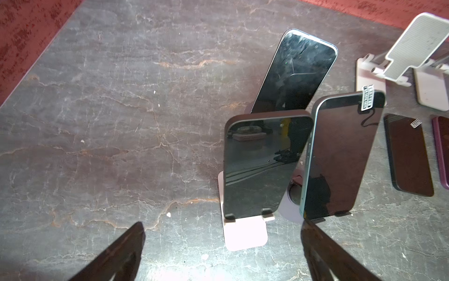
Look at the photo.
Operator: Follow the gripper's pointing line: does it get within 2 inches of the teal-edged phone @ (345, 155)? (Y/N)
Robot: N
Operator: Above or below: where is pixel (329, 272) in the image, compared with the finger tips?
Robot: below
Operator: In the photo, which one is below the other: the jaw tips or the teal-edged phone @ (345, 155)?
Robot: the jaw tips
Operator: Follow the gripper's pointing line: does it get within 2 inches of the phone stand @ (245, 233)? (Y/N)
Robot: N
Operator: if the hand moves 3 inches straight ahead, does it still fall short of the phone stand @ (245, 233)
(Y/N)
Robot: Y
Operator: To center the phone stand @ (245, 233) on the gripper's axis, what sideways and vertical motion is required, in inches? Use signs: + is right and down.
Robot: 1, 6
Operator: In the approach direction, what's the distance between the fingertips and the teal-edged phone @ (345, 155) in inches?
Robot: 3
